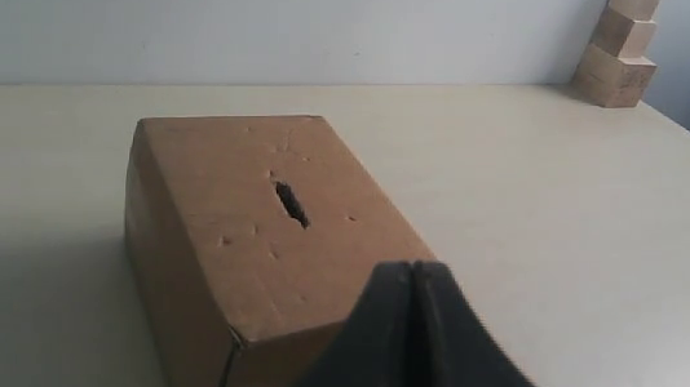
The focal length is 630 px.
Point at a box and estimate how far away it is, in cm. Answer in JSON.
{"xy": [260, 226], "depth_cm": 35.3}
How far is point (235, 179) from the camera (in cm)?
38.4
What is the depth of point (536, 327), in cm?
51.6
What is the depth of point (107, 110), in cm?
59.8
